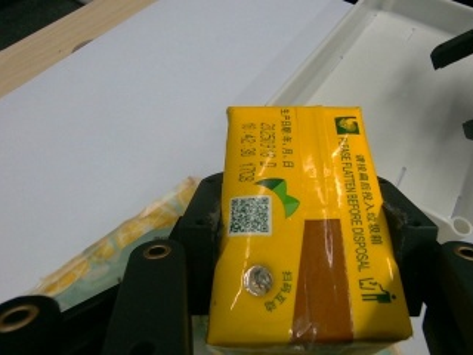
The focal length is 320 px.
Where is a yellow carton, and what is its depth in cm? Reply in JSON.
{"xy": [309, 293], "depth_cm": 7.3}
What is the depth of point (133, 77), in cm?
34.9
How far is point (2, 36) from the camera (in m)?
1.490
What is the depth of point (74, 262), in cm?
23.7
